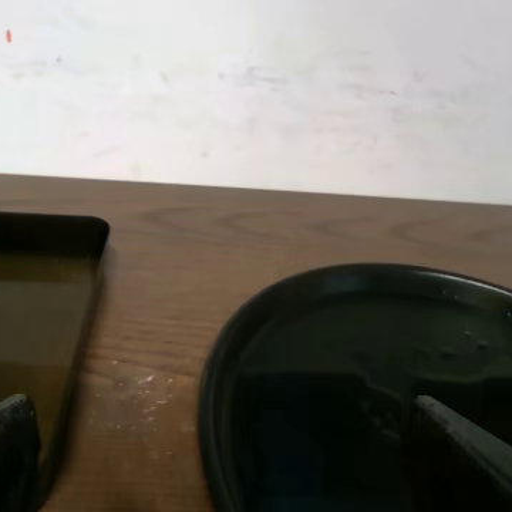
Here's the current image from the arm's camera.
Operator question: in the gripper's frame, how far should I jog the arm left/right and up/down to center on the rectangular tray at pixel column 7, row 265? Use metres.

0.192 metres left, 0.117 metres down

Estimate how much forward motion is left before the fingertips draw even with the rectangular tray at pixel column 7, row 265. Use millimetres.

297 millimetres

